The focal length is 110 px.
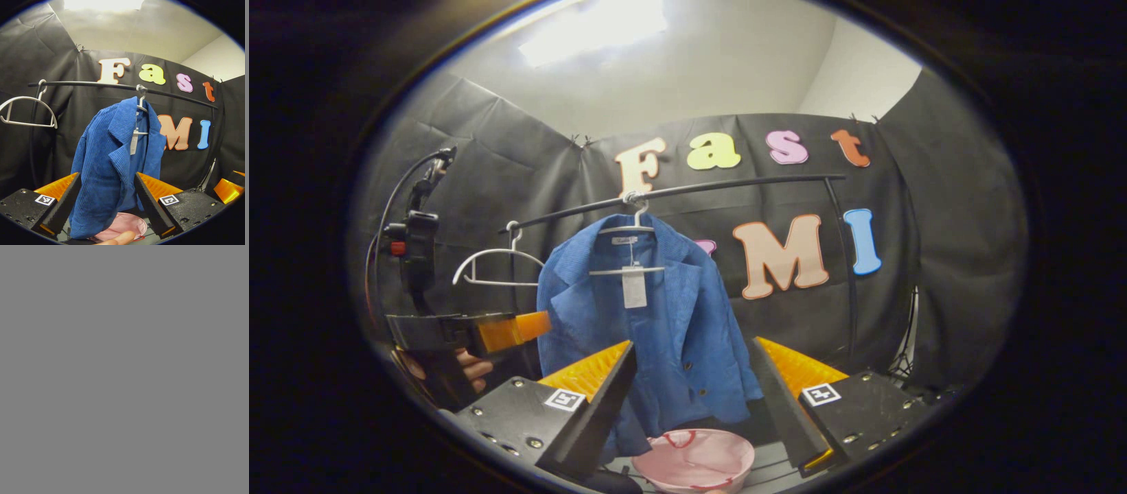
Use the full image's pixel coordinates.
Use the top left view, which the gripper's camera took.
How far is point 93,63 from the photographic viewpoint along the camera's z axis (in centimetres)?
74.1

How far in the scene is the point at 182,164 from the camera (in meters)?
0.708

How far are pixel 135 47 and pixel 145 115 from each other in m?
1.843

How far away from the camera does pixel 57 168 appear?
584 mm

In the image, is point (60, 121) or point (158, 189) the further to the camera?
point (60, 121)

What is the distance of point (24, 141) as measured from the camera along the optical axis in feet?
1.056

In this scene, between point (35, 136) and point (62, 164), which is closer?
point (35, 136)

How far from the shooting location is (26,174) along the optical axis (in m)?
0.299

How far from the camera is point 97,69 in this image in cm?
73.6

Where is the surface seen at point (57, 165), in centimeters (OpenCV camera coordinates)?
(-43.9, 34.2, 58.7)

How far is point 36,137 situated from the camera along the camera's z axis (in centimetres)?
42.7

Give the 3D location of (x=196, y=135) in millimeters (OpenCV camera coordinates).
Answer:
(617, 114, 739)

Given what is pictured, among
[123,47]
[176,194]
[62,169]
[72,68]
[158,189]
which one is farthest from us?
[123,47]

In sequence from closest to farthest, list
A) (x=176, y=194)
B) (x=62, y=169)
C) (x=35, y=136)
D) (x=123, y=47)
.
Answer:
1. (x=176, y=194)
2. (x=35, y=136)
3. (x=62, y=169)
4. (x=123, y=47)

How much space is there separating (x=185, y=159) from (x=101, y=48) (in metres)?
2.155

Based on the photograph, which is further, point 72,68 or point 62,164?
point 72,68

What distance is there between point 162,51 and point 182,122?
68.00 inches

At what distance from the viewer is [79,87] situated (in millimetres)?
694

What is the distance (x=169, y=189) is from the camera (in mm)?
88

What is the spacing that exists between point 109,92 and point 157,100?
0.343 meters

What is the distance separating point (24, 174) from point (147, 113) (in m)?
0.633

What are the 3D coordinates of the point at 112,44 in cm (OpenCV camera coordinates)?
(-10.9, -151.6, 141.0)

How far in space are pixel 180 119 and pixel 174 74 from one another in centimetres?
46.2
